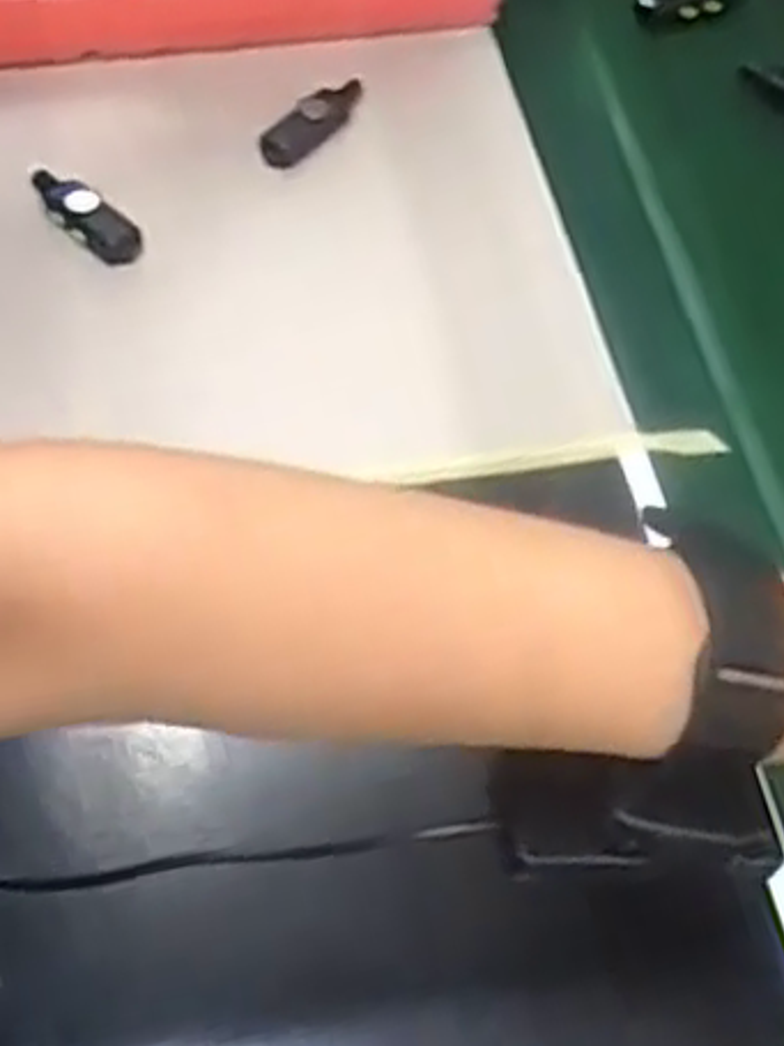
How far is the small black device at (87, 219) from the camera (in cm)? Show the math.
Edges: (33, 173), (138, 260)
Actual span ≈ 5.4 cm
Span in the image = √((138 − 33)² + (260 − 173)²) = 136 px
Focal length ≈ 1480 px
Distance = focal length × actual span / span in the image = 1480 × 5.4 / 136 = 58.8 cm
